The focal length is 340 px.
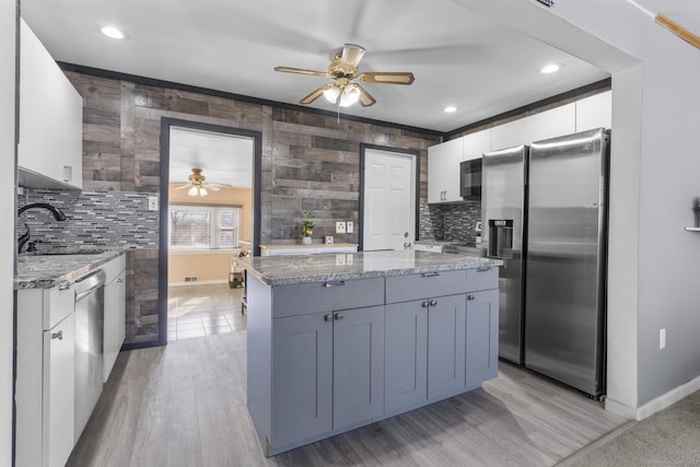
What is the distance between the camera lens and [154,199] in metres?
3.17

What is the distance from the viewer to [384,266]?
195 cm

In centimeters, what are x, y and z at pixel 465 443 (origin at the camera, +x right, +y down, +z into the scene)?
(62, 112, 180)

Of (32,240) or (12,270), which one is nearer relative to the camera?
(12,270)

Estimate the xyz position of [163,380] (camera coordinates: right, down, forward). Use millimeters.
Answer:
(-1393, 1095, 2512)

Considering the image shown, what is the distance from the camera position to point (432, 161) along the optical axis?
4.51 meters

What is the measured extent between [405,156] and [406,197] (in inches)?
21.6

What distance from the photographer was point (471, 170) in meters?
3.75

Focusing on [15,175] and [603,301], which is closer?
[15,175]

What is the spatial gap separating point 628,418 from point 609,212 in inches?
49.8

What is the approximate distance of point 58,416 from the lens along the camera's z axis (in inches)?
54.3

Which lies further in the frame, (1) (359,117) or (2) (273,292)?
(1) (359,117)

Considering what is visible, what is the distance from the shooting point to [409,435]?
6.12ft

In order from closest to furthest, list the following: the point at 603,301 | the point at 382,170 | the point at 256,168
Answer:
the point at 603,301, the point at 256,168, the point at 382,170

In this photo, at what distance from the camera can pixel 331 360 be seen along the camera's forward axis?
1.69m

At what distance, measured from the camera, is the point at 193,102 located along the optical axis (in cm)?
332

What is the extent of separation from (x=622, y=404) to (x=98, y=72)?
15.4ft

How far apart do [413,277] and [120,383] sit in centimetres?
225

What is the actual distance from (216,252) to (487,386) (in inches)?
243

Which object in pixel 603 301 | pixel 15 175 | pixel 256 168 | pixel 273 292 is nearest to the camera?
pixel 15 175

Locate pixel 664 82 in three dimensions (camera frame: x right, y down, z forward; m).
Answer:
(2.00, -0.96, 2.14)

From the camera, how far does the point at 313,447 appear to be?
5.75 ft

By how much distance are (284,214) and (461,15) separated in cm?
247
